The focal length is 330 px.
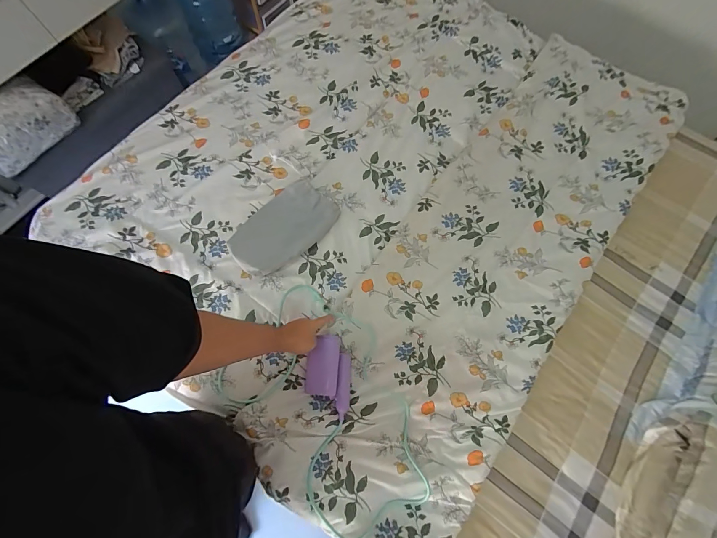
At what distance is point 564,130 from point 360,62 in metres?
0.663

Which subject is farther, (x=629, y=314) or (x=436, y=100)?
(x=436, y=100)

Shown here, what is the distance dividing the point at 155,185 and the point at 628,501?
1398mm

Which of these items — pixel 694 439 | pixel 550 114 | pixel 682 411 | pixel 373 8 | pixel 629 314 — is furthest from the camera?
pixel 373 8

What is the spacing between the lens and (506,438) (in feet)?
2.531

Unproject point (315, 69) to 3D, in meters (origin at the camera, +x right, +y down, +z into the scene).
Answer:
(-0.136, -0.636, 1.060)

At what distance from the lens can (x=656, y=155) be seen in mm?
981

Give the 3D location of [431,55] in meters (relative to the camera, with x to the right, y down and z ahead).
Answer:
(0.237, -0.691, 1.076)

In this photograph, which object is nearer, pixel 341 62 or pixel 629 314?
pixel 629 314

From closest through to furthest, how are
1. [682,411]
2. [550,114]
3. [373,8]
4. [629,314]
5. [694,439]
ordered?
1. [694,439]
2. [682,411]
3. [629,314]
4. [550,114]
5. [373,8]

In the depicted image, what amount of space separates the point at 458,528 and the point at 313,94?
3.911 feet

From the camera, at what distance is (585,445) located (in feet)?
2.648

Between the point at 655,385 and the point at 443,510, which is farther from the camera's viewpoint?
the point at 655,385

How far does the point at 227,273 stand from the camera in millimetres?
859

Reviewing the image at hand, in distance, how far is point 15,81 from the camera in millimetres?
1034

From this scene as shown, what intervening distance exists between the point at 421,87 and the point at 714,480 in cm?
116.7

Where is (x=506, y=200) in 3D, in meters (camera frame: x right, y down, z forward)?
(0.423, -0.196, 0.947)

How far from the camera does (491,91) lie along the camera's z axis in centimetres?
104.8

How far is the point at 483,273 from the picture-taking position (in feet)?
2.906

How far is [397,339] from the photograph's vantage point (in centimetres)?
82.6

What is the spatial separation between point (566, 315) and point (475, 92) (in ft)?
2.362

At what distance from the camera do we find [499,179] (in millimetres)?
959

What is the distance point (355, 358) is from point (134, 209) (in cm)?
71.2
